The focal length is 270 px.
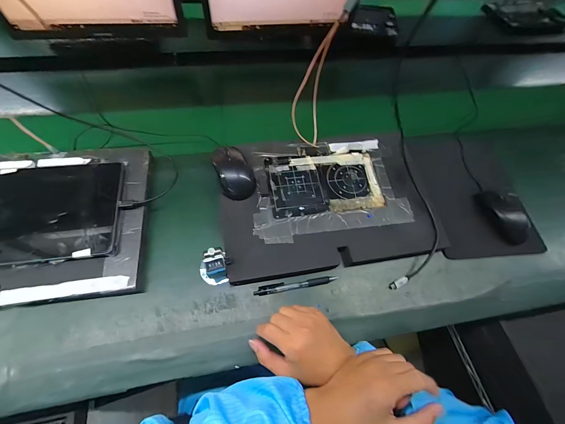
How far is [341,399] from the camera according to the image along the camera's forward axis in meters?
0.31

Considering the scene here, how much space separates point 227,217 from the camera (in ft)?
1.51

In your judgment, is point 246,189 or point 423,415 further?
point 246,189

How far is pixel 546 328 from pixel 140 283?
2.672 ft

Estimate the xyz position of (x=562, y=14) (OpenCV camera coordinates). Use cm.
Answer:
(84.7, -59.5, 81.2)

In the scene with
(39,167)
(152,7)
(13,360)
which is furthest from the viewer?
(152,7)

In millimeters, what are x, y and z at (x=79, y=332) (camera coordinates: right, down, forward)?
(-293, 174, 389)

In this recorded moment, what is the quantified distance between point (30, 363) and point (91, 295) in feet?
0.37

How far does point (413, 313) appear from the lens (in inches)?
16.59

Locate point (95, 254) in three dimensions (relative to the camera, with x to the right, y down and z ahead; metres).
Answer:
(-0.278, 0.063, 0.400)

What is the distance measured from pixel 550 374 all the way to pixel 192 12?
1244 millimetres

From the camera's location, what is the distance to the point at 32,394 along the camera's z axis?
35.4 centimetres

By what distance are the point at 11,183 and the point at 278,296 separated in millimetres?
470

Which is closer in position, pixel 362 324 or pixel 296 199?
pixel 362 324

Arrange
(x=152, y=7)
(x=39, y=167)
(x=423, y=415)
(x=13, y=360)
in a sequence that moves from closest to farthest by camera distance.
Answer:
(x=423, y=415)
(x=13, y=360)
(x=39, y=167)
(x=152, y=7)

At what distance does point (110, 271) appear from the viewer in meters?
0.41

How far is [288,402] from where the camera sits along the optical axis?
0.32 meters

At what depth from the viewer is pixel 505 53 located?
30.24 inches

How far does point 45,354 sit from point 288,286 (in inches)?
14.05

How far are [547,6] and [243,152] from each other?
3.707 feet

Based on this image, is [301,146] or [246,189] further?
[301,146]

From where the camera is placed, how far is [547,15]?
2.781ft

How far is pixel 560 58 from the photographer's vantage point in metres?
0.98
